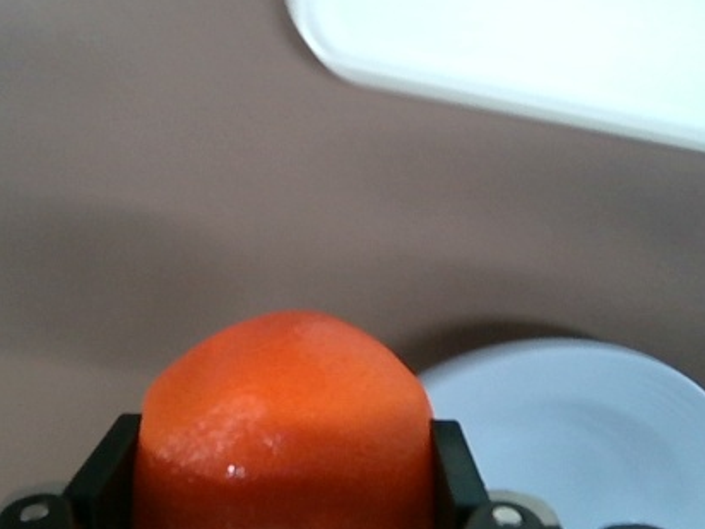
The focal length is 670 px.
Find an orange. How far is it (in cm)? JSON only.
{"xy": [284, 459], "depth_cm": 12.8}
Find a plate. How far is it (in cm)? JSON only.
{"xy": [589, 427], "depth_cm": 32.6}
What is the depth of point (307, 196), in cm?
29.3
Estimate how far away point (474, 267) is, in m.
0.308
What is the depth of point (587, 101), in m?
0.285
